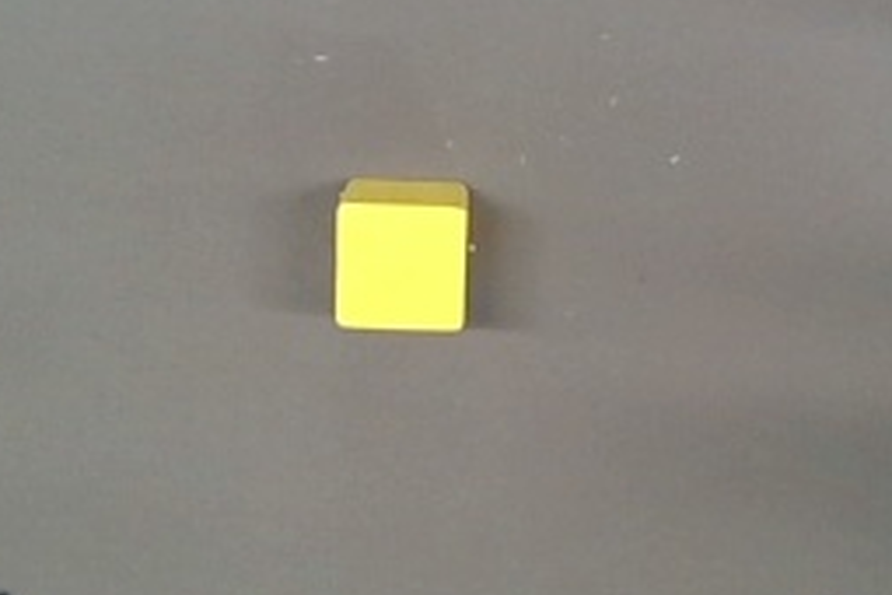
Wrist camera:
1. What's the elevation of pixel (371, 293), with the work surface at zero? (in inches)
Approximately 2.0 inches
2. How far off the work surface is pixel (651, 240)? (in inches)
Approximately 0.0 inches
